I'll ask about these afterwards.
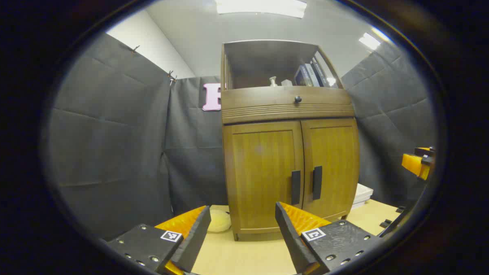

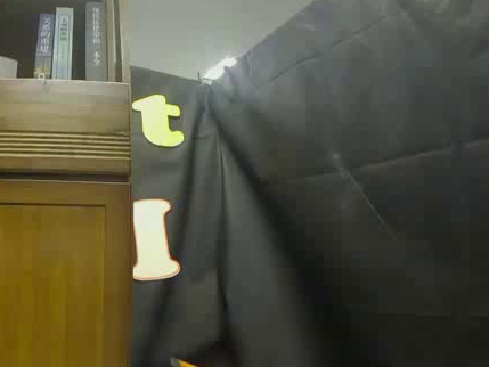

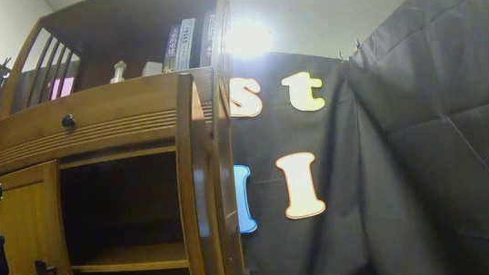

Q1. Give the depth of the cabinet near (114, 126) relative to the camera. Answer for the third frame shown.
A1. 51.7 cm.

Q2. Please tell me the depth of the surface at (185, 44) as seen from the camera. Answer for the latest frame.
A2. 72.7 cm.

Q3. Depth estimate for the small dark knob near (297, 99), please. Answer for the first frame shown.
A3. 39.5 cm.

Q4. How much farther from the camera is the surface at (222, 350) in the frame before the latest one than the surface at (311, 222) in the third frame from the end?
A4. 114.3 cm.

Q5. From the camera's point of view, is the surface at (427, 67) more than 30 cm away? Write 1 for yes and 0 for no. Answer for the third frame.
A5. 1

